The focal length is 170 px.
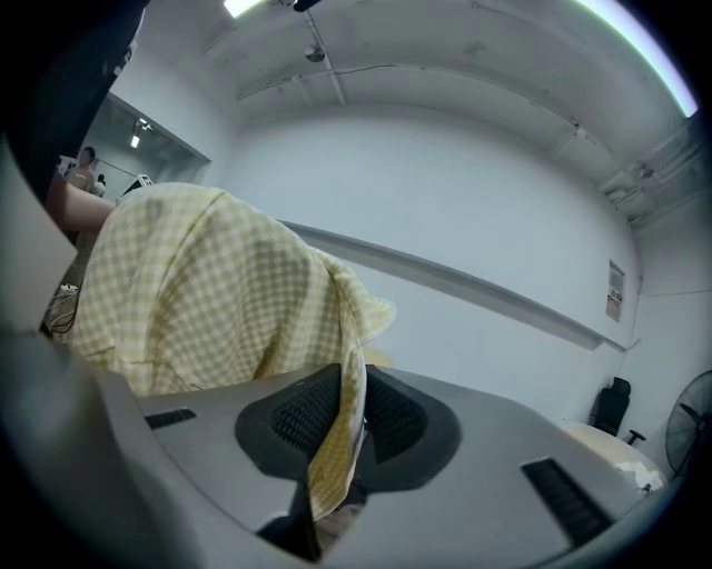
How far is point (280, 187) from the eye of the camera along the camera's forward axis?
1458 millimetres

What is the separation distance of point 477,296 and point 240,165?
3.007m

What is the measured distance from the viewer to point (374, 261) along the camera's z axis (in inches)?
51.67

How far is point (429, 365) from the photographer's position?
1.162m

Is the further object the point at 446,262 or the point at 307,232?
the point at 307,232

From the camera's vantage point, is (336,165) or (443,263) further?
(336,165)

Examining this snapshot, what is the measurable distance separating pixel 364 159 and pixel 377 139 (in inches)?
10.64

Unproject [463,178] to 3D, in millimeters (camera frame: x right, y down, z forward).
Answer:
(837, -834, 1070)

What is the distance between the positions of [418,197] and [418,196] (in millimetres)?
10

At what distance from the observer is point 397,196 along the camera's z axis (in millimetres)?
1182

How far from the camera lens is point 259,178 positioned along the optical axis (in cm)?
155.2

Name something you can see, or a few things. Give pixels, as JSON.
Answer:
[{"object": "cloth", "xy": [200, 290]}]

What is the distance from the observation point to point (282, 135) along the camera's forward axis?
5.096ft

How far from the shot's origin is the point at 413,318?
1.217 m

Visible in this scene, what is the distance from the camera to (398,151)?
1204mm

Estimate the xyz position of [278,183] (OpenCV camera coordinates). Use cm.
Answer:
(-79.3, -101.6, 147.1)

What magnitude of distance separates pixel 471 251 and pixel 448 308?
441mm

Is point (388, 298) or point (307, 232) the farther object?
point (307, 232)
